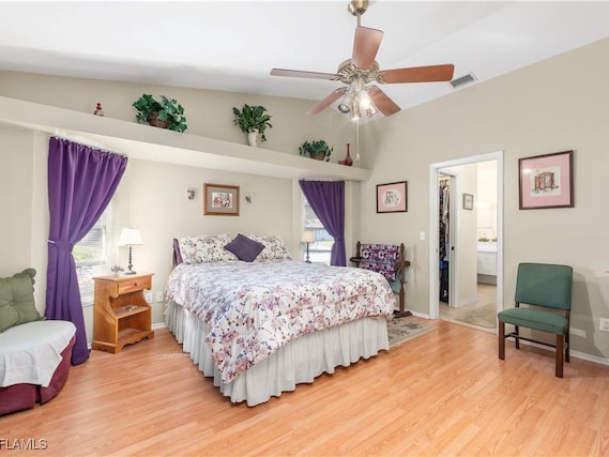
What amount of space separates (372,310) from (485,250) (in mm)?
4836

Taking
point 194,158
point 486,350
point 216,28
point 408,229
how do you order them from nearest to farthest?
point 216,28 → point 486,350 → point 194,158 → point 408,229

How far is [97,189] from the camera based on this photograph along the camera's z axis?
3.19 meters

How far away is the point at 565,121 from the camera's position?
298 cm

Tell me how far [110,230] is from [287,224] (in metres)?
2.39

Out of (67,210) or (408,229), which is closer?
(67,210)

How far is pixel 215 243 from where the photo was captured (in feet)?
13.1

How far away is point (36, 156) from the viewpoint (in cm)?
281

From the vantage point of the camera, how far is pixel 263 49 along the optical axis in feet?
9.70

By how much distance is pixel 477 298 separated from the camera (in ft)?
17.2

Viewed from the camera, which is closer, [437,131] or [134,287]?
[134,287]

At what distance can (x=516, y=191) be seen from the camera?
3358mm

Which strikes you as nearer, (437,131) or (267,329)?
(267,329)

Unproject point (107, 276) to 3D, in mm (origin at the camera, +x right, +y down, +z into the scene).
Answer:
(-2043, 502, 3235)

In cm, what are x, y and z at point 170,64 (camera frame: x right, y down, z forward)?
(-134, -165, 311)

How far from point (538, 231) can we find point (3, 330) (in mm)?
4932

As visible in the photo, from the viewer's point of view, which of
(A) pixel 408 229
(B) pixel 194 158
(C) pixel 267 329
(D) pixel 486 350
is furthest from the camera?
(A) pixel 408 229

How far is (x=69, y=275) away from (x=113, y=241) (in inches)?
26.4

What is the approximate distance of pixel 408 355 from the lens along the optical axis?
9.87 feet

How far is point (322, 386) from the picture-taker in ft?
8.02

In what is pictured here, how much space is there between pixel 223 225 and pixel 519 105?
3966 millimetres

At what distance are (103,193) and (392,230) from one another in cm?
379

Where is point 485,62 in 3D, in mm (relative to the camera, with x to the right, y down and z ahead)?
(2046, -1870, 3334)
